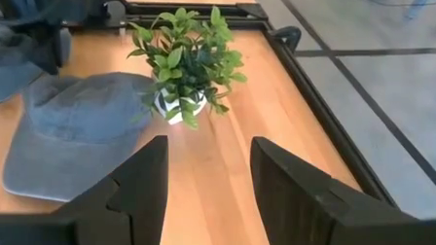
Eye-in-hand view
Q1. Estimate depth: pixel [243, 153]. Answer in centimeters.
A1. Approximately 48.6 centimeters.

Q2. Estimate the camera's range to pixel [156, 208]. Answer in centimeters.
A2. Maybe 8.2 centimeters.

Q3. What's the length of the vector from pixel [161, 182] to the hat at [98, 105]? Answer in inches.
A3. Roughly 13.4 inches in a straight line.

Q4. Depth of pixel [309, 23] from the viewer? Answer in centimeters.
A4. Maybe 281.1 centimeters.

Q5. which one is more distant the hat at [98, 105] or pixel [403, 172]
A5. Pixel [403, 172] is further.

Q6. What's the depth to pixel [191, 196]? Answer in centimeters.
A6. 41.8 centimeters or so.

